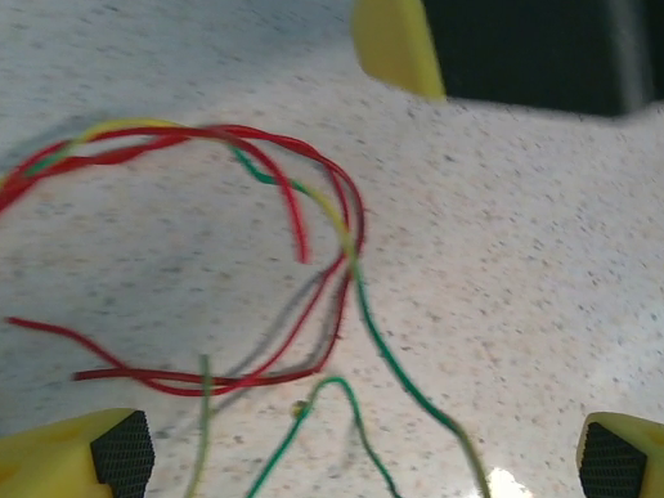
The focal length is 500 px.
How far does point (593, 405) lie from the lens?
0.242 metres

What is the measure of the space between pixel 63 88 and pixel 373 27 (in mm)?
179

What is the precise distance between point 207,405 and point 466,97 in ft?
0.534

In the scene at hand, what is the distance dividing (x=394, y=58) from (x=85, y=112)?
0.176 m

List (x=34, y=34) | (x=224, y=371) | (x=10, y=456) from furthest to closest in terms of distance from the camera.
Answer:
(x=34, y=34)
(x=224, y=371)
(x=10, y=456)

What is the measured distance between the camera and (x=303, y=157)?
246mm

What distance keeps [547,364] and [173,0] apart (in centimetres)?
26.2

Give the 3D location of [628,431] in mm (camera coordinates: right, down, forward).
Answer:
(47, 29, 77)

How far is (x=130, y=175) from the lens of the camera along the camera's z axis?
0.225 m

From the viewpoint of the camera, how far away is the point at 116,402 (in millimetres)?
198

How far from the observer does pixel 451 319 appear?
239mm

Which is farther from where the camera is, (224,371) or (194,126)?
(194,126)

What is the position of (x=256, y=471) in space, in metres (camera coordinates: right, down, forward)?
(-0.030, 0.090, 0.202)

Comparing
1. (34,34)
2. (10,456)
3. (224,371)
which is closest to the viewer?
(10,456)

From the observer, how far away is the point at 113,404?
19.8 cm

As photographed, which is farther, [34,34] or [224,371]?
[34,34]

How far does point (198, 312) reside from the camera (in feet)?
0.705

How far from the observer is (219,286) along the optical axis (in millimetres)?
220

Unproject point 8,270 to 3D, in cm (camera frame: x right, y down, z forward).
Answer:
(-12.9, 0.9, 20.3)

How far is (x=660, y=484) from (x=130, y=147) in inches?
8.86

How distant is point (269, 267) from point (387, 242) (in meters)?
0.059

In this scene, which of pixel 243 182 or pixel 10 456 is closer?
pixel 10 456

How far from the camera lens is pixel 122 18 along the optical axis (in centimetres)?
24.6
